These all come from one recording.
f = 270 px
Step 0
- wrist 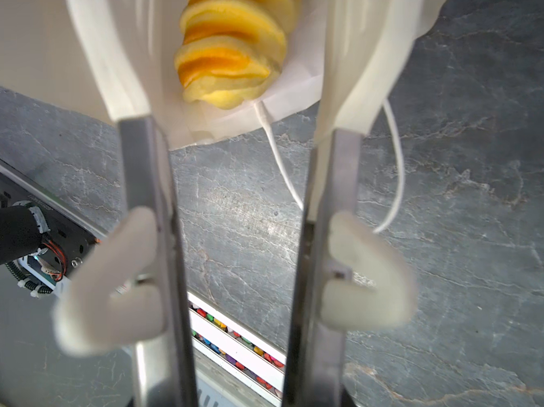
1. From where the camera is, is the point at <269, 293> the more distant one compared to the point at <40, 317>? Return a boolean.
False
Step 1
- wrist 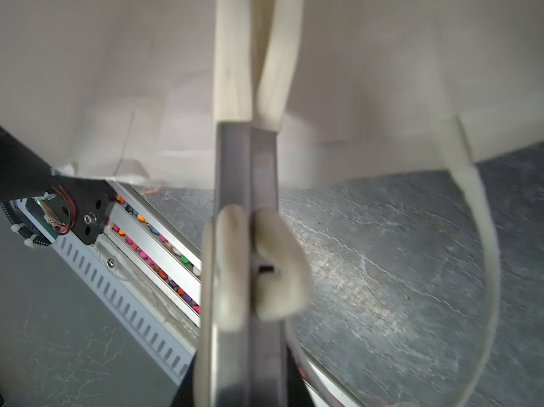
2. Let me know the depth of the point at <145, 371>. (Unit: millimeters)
297 millimeters
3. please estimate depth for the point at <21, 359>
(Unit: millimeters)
363 millimeters
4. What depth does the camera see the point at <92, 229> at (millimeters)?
275 millimeters
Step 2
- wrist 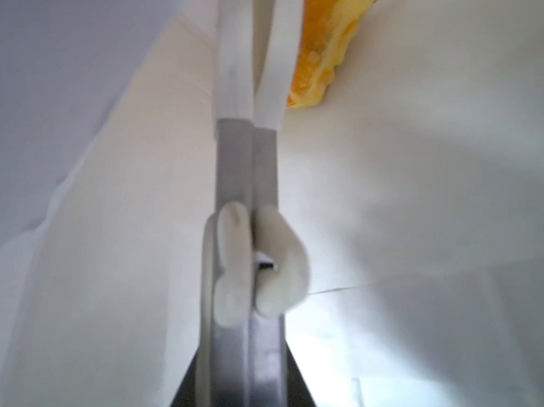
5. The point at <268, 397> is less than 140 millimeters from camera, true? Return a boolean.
True
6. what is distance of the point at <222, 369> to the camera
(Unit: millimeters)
62 millimeters
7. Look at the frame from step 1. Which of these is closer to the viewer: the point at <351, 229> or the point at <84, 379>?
The point at <351, 229>
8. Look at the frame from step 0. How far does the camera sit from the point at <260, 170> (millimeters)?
238 millimeters
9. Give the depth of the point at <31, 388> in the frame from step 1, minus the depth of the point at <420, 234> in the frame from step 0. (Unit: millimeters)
152 millimeters
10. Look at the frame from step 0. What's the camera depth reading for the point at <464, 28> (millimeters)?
182 millimeters
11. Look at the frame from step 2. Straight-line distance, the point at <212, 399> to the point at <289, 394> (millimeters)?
18 millimeters
